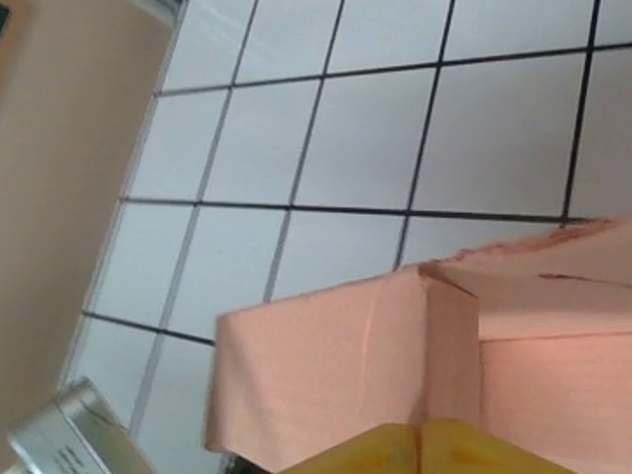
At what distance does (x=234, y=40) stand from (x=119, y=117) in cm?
16.5

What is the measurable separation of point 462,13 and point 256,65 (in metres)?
0.19

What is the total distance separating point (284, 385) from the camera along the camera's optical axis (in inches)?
6.76

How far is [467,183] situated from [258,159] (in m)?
0.18

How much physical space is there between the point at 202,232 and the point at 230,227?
0.03 metres

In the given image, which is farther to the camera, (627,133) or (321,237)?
(321,237)

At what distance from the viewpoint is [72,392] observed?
195mm

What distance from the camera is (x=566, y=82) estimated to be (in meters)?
0.37

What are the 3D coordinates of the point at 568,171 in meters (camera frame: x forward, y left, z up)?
(0.353, -0.135, 0.035)

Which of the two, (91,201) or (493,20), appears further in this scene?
(91,201)

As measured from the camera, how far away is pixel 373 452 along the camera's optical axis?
0.08m

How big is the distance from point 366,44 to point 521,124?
0.15 meters

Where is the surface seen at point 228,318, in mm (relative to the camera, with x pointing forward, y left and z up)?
(209, 25, -24)

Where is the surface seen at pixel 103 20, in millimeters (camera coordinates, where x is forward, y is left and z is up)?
(675, 201, 207)

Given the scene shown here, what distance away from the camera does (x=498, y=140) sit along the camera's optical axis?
0.39 meters

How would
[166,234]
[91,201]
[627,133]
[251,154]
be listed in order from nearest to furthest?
[627,133], [251,154], [166,234], [91,201]

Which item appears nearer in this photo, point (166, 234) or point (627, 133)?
point (627, 133)

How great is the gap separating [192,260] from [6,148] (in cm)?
21.3

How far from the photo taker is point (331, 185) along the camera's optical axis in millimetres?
462

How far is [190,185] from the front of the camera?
56.2cm

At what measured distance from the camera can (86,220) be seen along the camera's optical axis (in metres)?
0.65

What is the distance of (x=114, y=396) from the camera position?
0.55 m

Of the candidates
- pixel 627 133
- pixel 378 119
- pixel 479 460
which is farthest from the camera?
pixel 378 119
